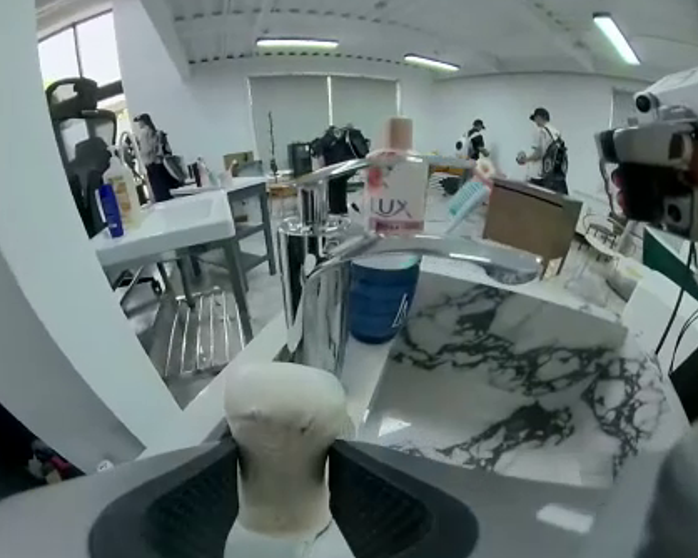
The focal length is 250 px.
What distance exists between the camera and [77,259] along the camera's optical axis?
25.2 centimetres

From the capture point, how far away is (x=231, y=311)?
134.5 centimetres

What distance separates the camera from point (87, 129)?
61.6 centimetres

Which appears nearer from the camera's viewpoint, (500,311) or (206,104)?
(500,311)

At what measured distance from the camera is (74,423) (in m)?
0.218

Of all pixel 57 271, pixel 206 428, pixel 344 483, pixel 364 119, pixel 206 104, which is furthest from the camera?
pixel 364 119

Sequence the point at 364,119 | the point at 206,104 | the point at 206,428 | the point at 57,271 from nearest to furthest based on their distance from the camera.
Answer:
the point at 206,428, the point at 57,271, the point at 206,104, the point at 364,119

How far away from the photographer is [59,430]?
0.205 metres

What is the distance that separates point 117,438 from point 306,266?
1.630ft

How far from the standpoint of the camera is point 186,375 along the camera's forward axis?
0.813 m

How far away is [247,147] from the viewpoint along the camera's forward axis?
13.772 feet

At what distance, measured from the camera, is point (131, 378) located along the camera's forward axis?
0.336 metres

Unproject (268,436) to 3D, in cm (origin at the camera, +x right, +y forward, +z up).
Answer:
(-2.9, 8.0, -6.0)

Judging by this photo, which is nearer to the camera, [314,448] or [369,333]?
[314,448]

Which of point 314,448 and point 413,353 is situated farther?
point 413,353

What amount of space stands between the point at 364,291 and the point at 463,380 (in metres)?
0.261

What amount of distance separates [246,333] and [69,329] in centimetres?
57.5

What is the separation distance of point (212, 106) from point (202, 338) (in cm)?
439.5

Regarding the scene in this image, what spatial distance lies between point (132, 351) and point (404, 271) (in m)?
0.517

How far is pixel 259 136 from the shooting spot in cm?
431.3

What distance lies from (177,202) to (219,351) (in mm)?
735

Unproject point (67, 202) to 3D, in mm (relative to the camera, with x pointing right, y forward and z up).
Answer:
(-418, 240, 147)

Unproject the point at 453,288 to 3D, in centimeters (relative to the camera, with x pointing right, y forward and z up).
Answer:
(13.6, 33.6, -0.9)
